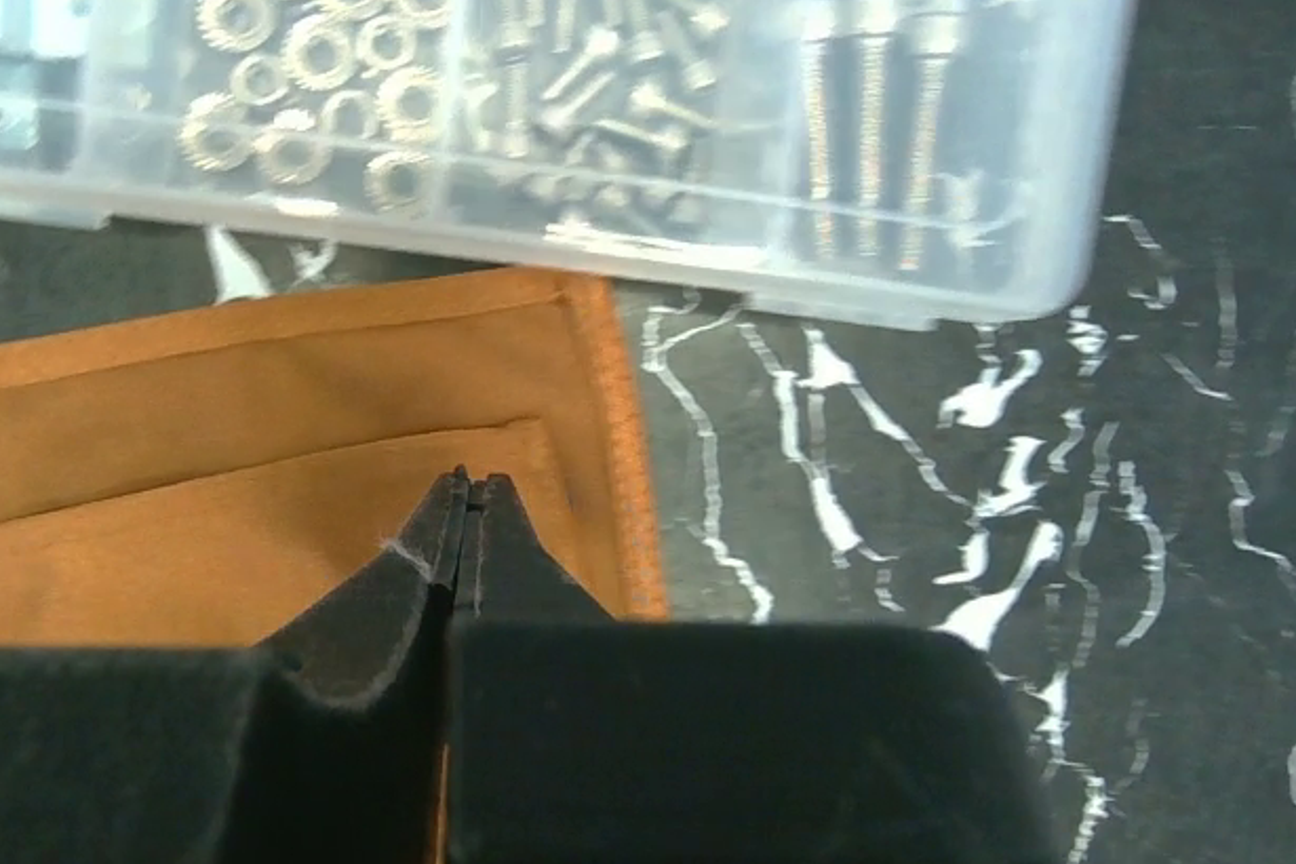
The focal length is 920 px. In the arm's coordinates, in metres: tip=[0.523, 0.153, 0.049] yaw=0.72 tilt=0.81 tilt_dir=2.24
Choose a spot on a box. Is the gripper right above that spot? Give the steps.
Box: pixel (740, 81)
Spot straight below the gripper: (465, 466)
Gap right in the image: about 0.053 m
Gap up in the image: about 0.074 m
Image right, in the arm's axes = (cos(yaw), sin(yaw)) = (cos(0.72), sin(0.72)) = (0.752, 0.659)
Image up, in the arm's axes = (-sin(yaw), cos(yaw)) = (-0.659, 0.752)
Move = gap right * image right + gap up * image up = 0.053 * (0.752, 0.659) + 0.074 * (-0.659, 0.752) = (-0.009, 0.091) m
Goal = tip + move = (0.523, 0.153) + (-0.009, 0.091) = (0.514, 0.244) m
Length of the move = sqrt((-0.009)^2 + 0.091^2) = 0.091 m
Lined up (within 0.02 m)? 0.091 >= 0.02, so no
